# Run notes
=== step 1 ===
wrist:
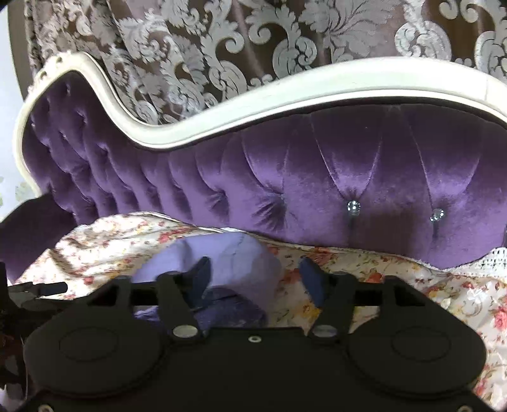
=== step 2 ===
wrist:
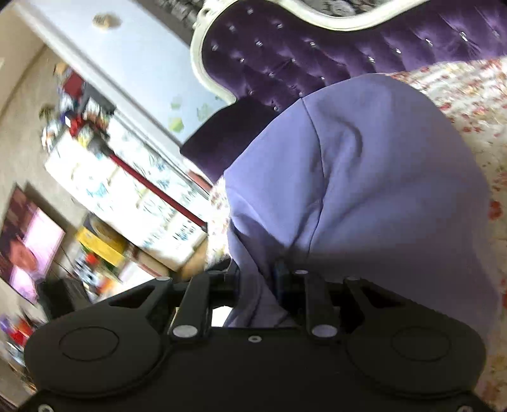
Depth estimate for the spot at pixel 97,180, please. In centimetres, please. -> 119.9 cm
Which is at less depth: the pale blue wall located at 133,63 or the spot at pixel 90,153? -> The pale blue wall located at 133,63
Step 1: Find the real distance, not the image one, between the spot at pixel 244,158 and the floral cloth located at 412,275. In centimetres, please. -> 24.0 cm
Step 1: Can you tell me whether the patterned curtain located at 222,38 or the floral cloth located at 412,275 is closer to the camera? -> The floral cloth
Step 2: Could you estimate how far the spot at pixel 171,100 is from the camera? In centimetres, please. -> 90.0 cm
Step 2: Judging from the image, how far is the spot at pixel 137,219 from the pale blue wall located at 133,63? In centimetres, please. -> 93.9 cm
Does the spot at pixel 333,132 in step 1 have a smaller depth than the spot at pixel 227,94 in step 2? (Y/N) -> Y
